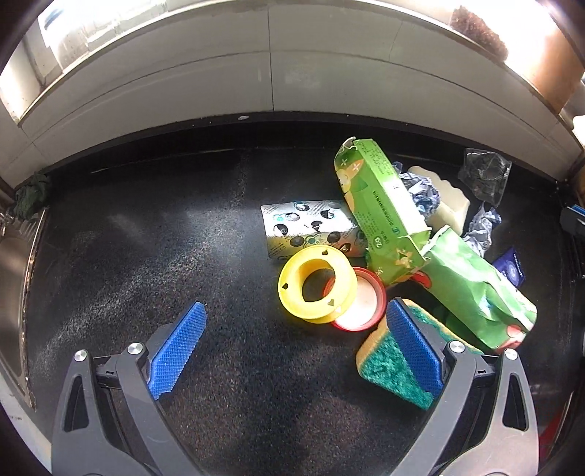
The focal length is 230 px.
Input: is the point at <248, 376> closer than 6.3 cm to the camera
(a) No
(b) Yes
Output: a
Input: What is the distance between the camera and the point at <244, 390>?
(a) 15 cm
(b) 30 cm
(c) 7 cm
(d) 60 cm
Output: a
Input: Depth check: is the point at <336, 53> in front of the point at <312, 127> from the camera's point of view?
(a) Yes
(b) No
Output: a
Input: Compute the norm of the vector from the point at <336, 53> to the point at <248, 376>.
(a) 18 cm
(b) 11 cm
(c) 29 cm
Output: c
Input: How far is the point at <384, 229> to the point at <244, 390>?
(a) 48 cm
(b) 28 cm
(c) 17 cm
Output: c
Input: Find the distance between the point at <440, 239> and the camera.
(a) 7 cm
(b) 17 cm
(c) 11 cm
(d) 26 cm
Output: b
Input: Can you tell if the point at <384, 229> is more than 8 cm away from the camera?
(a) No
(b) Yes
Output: b
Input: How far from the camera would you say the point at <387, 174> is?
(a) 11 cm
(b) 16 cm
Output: b
